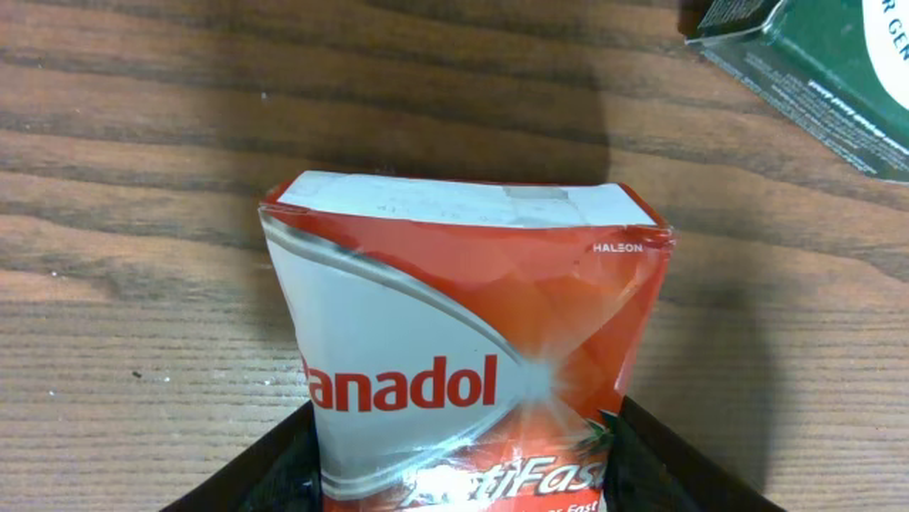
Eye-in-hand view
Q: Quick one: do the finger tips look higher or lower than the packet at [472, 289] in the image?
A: Lower
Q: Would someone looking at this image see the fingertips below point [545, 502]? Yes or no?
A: No
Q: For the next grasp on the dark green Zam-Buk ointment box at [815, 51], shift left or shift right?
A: Right
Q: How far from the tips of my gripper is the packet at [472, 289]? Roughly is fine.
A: 0.04 metres
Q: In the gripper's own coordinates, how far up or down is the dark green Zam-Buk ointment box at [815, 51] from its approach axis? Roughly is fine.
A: 0.07 metres up
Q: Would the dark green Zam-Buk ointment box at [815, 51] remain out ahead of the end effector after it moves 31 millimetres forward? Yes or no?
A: No
